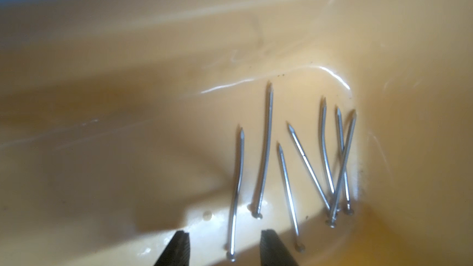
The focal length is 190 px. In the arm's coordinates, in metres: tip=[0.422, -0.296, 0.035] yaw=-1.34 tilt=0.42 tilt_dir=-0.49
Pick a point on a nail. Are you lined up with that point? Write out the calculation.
Nail: pixel (231, 254)
Spot straight below the gripper: (216, 224)
Offset right in the image ≈ 0.010 m
Offset up in the image ≈ -0.021 m
Image right, in the arm's axes = (cos(yaw), sin(yaw)) = (cos(-1.34), sin(-1.34)) = (0.229, -0.973)
Image up, in the arm's axes = (-sin(yaw), cos(yaw)) = (0.973, 0.229)
Move = offset right · image right + offset up · image up = 0.010 · (0.229, -0.973) + (-0.021) · (0.973, 0.229) = (-0.018, -0.015) m
Target = tip + move = (0.422, -0.296) + (-0.018, -0.015) = (0.404, -0.311) m
Distance to move = √((-0.018)² + (-0.015)²) = 0.023 m
Lined up (within 0.02 m)? 0.023 ≥ 0.02, so no
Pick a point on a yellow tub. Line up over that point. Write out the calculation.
Yellow tub: pixel (112, 88)
Spot straight below the gripper: (216, 224)
Offset right in the image ≈ -0.047 m
Offset up in the image ≈ 0.072 m
Image right, in the arm's axes = (cos(yaw), sin(yaw)) = (cos(-1.34), sin(-1.34)) = (0.229, -0.973)
Image up, in the arm's axes = (-sin(yaw), cos(yaw)) = (0.973, 0.229)
Move = offset right · image right + offset up · image up = -0.047 · (0.229, -0.973) + 0.072 · (0.973, 0.229) = (0.059, 0.062) m
Target = tip + move = (0.422, -0.296) + (0.059, 0.062) = (0.481, -0.234) m
Distance to move = √(0.059² + 0.062²) = 0.086 m
Already lined up (within 0.02 m)? 0.086 ≥ 0.02, so no
